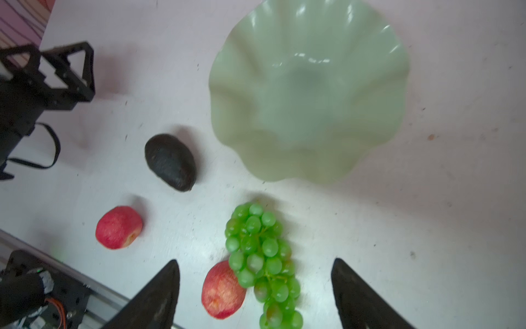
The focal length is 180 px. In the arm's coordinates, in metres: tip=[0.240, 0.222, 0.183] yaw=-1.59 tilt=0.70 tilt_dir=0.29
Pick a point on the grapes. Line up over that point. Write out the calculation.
Grapes: at (270, 267)
Spot straight below the gripper: (284, 227)
Gap right in the picture ≈ -0.014 m
Gap up in the picture ≈ -0.037 m
Picture right, in the arm's axes = (cos(yaw), sin(yaw)) = (cos(-1.59), sin(-1.59)) = (-0.019, -1.000)
Picture up, in the arm's axes = (-sin(yaw), cos(yaw)) = (1.000, -0.019)
Move = gap right × picture right + gap up × picture up = -0.014 × (-0.019, -1.000) + (-0.037) × (1.000, -0.019) = (-0.037, 0.015) m
Target = tip + move = (0.240, 0.222) + (-0.037, 0.015) = (0.203, 0.237) m
Distance to move = √((-0.037)² + 0.015²) = 0.040 m
Lined up before the move (within 0.02 m)? 0.040 ≥ 0.02, so no
